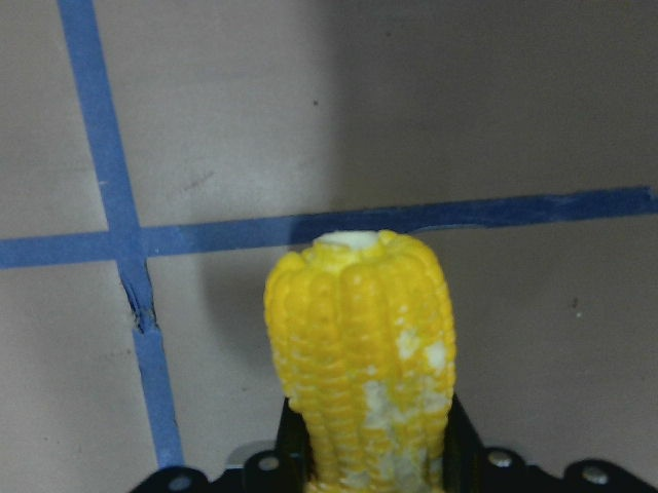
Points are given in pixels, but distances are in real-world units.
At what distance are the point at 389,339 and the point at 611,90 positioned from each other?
4.60 inches

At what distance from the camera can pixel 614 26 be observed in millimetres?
155

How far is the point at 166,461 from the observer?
193mm

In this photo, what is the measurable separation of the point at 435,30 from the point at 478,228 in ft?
0.226

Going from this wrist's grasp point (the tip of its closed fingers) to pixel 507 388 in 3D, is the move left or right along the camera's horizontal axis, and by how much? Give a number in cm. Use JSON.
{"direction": "right", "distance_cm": 5.8}

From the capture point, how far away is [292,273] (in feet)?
0.437

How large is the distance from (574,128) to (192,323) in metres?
0.153

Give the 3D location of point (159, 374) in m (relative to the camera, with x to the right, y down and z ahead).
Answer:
(-0.067, 0.050, 0.183)

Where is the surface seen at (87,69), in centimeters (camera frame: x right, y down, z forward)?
(-7.9, -5.6, 15.2)

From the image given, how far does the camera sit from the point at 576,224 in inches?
6.83

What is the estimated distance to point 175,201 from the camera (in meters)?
0.165

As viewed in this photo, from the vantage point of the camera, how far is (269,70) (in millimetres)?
154

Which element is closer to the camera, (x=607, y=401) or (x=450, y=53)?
(x=450, y=53)

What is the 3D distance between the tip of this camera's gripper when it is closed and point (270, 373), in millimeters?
44

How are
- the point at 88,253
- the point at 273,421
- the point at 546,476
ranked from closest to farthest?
the point at 546,476 < the point at 88,253 < the point at 273,421

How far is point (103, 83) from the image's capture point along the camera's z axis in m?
0.153

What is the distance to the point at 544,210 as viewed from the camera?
172 mm

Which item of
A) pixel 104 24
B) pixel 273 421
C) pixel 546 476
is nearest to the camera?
pixel 546 476

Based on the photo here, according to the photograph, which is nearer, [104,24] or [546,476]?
[546,476]

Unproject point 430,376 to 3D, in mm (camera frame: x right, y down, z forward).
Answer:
(26, 36, 130)

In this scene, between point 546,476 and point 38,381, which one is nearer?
point 546,476

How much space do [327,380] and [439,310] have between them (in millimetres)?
36

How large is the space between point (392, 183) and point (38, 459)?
0.178 metres

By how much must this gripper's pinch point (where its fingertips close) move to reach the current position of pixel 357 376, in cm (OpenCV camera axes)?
(-0.5, -2.3, -3.2)

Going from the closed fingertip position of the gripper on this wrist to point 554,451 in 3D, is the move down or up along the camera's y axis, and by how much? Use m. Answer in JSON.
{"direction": "down", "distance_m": 0.029}

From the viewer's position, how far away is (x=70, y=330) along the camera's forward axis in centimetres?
17.6

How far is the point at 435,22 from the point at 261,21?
0.182ft
